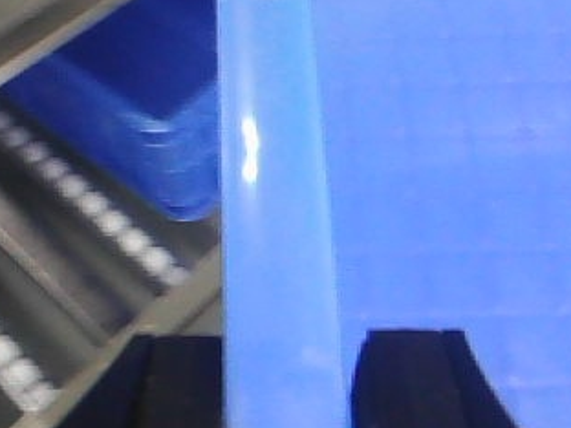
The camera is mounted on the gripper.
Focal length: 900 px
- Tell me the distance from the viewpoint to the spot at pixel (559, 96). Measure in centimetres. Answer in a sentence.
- The camera is separated from the spot at pixel (559, 96) by 31.7 centimetres.
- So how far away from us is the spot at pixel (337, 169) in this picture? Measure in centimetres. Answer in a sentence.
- From the viewpoint of this photo, the spot at pixel (337, 169) is 31.3 centimetres away.
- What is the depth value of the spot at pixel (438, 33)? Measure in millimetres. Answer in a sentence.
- The spot at pixel (438, 33) has a depth from the camera of 330 millimetres.
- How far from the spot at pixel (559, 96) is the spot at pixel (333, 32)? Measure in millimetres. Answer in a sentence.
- The direct distance between the spot at pixel (333, 32) and the spot at pixel (559, 96) works out to 85 millimetres.
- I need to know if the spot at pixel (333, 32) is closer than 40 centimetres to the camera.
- yep
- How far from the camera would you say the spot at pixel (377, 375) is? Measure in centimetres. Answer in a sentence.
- The spot at pixel (377, 375) has a depth from the camera of 10.4 centimetres.
